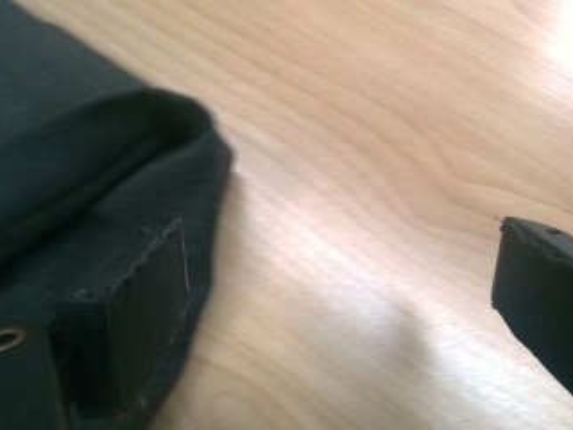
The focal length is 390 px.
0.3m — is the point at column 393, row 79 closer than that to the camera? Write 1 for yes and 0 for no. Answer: 1
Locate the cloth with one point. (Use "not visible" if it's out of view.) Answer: column 25, row 153
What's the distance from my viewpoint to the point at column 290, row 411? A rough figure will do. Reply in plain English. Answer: I'd say 0.13m.
